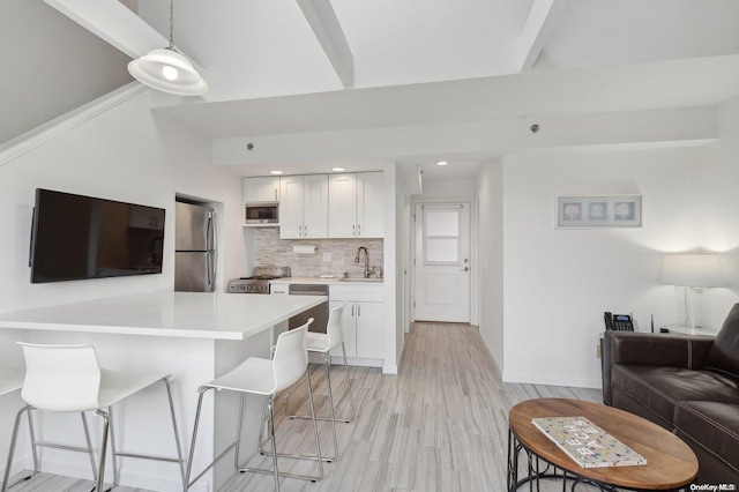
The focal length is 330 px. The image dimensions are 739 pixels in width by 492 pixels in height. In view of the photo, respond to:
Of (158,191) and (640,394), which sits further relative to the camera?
(158,191)

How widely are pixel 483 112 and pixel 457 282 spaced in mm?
3549

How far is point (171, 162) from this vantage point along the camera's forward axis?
3.07 metres

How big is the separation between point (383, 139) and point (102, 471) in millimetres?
3031

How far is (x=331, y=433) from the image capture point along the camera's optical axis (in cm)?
233

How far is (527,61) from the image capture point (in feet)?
6.81

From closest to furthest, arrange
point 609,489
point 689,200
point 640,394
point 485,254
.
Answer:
point 609,489 → point 640,394 → point 689,200 → point 485,254

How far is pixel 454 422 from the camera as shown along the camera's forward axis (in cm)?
250

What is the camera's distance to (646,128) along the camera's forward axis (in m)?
2.88

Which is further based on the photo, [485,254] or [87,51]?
[485,254]

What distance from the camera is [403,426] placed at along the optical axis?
2.43 metres

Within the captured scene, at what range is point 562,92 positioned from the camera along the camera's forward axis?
250 cm

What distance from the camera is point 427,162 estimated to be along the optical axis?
356 centimetres

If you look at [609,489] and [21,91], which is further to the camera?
[21,91]

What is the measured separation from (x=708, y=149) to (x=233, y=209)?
4.76 meters

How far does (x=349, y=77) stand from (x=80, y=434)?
2.75m

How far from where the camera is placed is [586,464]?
3.77 feet

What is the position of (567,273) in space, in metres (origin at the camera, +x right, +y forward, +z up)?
(1.92, 3.25, -0.26)

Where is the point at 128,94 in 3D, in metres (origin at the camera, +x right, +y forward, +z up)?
(-1.89, 2.63, 1.19)

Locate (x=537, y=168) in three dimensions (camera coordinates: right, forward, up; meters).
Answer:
(1.65, 3.29, 0.77)

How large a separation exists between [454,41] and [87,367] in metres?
2.67

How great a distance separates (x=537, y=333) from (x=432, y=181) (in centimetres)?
327

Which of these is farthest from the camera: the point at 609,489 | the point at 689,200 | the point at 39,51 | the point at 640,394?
the point at 689,200
